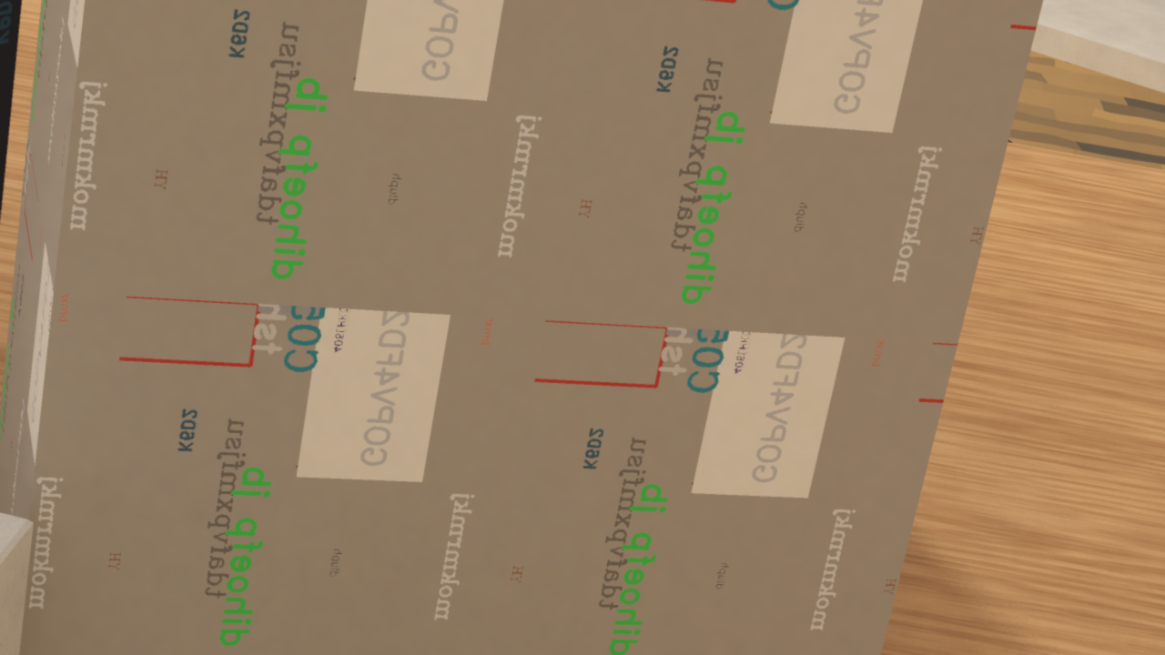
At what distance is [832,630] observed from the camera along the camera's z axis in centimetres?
51.6

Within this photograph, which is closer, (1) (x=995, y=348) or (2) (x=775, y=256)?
(2) (x=775, y=256)

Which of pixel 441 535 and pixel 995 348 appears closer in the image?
pixel 441 535

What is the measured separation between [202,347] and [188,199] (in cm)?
2.6

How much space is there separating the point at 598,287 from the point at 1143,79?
1.157 meters

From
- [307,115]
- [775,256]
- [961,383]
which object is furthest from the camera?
[961,383]

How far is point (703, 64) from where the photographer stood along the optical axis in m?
0.462

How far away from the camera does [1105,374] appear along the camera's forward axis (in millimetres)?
777

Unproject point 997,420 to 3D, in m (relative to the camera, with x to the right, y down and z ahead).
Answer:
(0.104, 0.023, 0.739)

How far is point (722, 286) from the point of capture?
1.576 ft

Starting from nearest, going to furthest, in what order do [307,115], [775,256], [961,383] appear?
[307,115]
[775,256]
[961,383]

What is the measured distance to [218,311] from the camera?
0.462m

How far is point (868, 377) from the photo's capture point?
49.5 cm

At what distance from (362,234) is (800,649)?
0.115 meters

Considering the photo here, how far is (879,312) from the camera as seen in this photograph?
1.606 ft

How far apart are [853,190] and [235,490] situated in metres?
0.111

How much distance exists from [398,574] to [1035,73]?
2552 mm

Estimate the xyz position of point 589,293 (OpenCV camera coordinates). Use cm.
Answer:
(0.1, -0.5, 47.5)

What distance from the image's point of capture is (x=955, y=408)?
741 mm

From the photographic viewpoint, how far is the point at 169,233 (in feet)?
1.489

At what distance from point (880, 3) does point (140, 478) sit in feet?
0.458

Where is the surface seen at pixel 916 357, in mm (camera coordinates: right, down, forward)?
(56, 5, 495)
